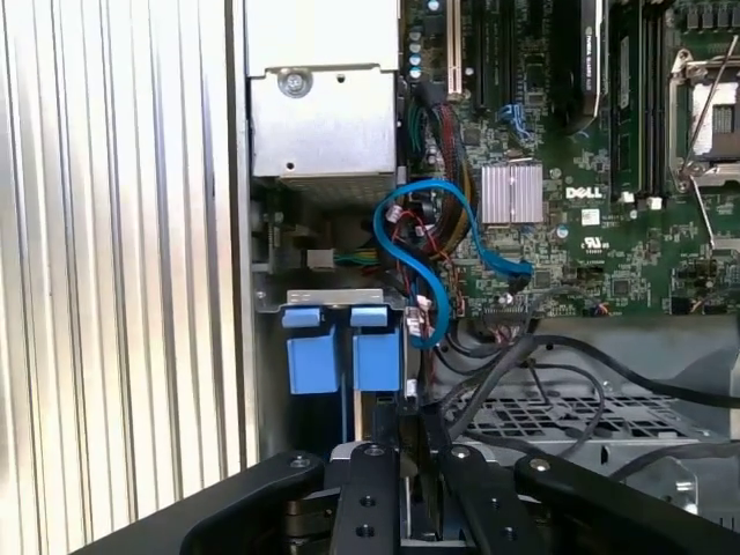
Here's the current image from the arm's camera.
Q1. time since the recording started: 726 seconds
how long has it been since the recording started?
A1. it's been 726 seconds.

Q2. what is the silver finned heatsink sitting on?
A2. it's on the green circuit board.

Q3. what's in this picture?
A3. it's a view down into an open dell computer with a green circuit board, cables and blue plastic parts, with a black gripper at the bottom and a ridged metallic surface on the left.

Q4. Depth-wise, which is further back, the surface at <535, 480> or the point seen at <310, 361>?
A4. the point seen at <310, 361>

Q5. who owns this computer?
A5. i can't tell who owns it from the photo.

